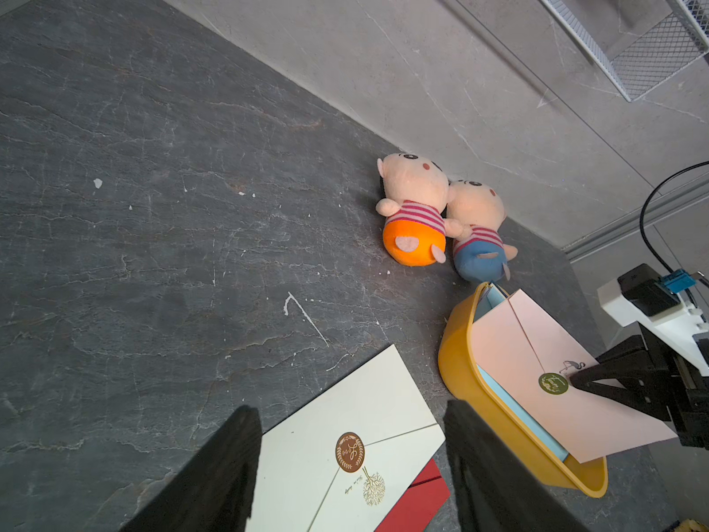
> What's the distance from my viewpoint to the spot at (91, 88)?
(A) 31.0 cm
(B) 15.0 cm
A
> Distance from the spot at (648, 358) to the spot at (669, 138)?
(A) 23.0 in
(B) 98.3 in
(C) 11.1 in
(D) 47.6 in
A
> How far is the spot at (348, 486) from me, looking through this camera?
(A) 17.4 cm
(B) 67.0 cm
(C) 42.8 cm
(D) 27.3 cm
D
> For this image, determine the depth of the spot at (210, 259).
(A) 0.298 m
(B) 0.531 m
A
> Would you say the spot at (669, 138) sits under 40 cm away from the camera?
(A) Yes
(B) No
B
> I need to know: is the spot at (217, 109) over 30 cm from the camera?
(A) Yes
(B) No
A
